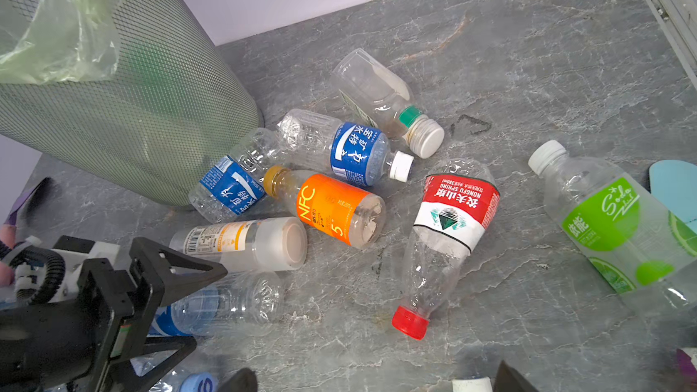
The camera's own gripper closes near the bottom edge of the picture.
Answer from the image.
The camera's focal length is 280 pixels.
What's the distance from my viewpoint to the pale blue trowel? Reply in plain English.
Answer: Estimated at 245 mm.
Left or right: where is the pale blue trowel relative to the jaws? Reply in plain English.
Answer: Right, I think.
